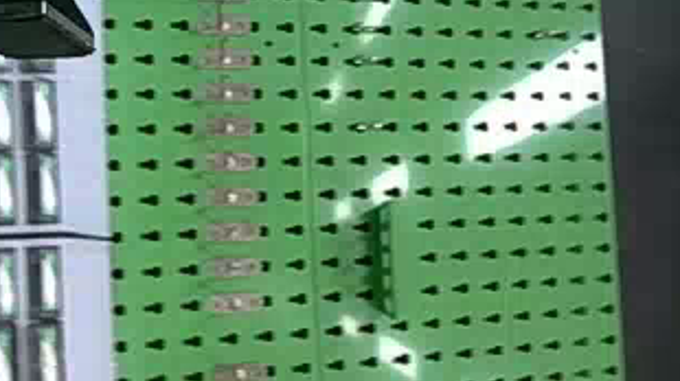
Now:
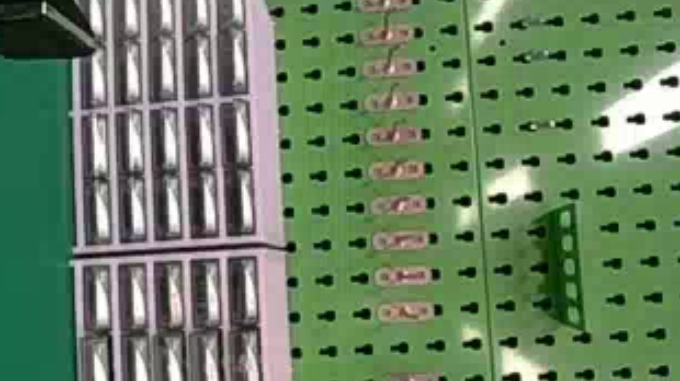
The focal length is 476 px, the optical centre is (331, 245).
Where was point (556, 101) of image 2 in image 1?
[381, 106]
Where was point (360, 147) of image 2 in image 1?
[193, 137]
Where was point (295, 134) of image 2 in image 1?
[123, 120]
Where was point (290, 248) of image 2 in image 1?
[116, 238]
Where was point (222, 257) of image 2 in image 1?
[20, 246]
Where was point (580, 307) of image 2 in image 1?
[392, 297]
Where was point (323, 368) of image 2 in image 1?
[150, 362]
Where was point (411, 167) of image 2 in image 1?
[244, 160]
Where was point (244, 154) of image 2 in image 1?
[45, 137]
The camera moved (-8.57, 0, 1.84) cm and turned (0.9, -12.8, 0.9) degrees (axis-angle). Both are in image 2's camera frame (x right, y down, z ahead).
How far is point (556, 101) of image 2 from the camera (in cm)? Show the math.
Same point in image 1: (381, 106)
Lens distortion: small
Without the rotation = (381, 106) rotated by (-0.9, 12.8, -0.9) degrees = (490, 106)
Disparity in x = 490 - 556 = -66 px
Pixels from centre = 490 - 331 = 159 px
Depth = (focal length * move right - pixels from centre * move ahead) / disparity = (476 * (-8.57) - 159 * 1.84) / (-66) = (-4079.32 - 292.56) / (-66) = -4371.88 / (-66) = 66.2 cm
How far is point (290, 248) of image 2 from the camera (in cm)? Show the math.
Same point in image 1: (116, 238)
Lens distortion: small
Without the rotation = (116, 238) rotated by (-0.9, 12.8, -0.9) degrees = (234, 248)
Disparity in x = 234 - 290 = -56 px
Pixels from centre = 234 - 331 = -97 px
Depth = (focal length * move right - pixels from centre * move ahead) / disparity = (476 * (-8.57) - (-97) * 1.84) / (-56) = (-4079.32 - (-178.48)) / (-56) = -3900.84 / (-56) = 69.7 cm
